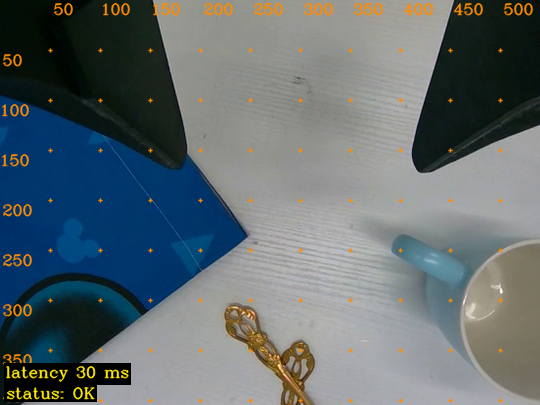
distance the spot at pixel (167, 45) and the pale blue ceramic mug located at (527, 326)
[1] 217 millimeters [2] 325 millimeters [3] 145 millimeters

2

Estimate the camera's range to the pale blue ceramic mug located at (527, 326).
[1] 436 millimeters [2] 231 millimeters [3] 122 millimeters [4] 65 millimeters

2

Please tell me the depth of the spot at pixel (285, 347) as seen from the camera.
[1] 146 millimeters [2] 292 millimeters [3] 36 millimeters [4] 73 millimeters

2

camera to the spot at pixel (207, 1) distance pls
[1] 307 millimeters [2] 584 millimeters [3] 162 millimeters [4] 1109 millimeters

1

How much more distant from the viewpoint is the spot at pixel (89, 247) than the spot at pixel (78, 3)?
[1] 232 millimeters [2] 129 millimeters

1

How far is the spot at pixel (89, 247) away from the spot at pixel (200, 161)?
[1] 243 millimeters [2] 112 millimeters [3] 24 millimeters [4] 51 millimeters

2

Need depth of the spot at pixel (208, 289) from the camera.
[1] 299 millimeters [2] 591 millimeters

1

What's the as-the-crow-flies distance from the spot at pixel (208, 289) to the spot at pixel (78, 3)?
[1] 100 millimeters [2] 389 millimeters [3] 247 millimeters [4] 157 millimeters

3

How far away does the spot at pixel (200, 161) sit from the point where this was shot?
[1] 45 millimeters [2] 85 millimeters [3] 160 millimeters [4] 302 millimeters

4

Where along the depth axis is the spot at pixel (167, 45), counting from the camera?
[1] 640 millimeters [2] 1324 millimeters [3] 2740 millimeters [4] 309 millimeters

4

